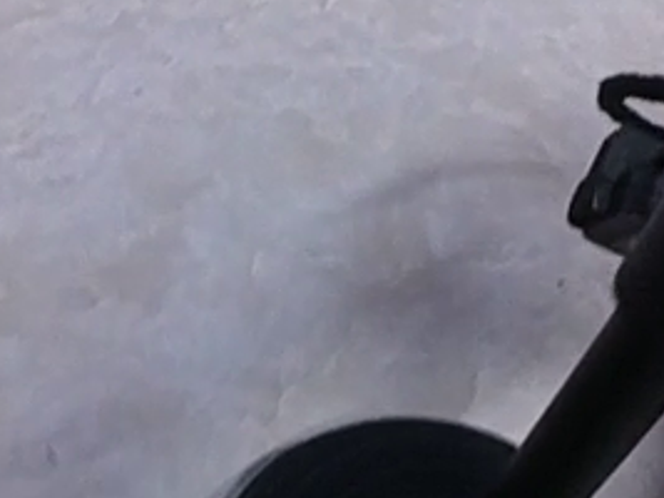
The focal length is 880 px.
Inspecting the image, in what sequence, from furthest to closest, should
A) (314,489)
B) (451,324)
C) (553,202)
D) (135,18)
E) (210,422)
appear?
1. (135,18)
2. (553,202)
3. (451,324)
4. (210,422)
5. (314,489)

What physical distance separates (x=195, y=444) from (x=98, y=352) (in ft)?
0.132

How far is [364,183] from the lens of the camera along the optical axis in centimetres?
31.6

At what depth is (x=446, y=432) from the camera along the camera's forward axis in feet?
0.757

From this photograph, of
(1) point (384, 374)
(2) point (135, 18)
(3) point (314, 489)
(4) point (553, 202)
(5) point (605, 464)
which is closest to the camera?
(5) point (605, 464)

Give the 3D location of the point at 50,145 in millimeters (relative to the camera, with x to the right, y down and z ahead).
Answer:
(-99, -37, 299)

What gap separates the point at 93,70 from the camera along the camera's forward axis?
33.4 cm

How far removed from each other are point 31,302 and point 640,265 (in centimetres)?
18.7

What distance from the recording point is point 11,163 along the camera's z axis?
0.290 metres

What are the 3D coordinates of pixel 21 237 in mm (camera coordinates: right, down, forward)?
(-98, -5, 267)

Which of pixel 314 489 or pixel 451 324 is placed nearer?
pixel 314 489

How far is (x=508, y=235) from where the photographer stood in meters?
0.312

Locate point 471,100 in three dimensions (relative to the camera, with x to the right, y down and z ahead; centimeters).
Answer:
(5.8, -6.4, 36.9)

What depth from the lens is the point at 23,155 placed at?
0.293m

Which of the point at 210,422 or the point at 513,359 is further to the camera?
the point at 513,359

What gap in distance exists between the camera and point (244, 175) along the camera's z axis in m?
0.307

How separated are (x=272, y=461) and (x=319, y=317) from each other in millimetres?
61

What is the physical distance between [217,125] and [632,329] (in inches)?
8.91

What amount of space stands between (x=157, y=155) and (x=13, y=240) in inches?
2.48

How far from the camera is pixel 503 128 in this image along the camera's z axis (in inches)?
14.15

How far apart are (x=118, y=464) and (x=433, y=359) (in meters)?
0.100

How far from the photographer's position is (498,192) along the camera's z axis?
327 mm
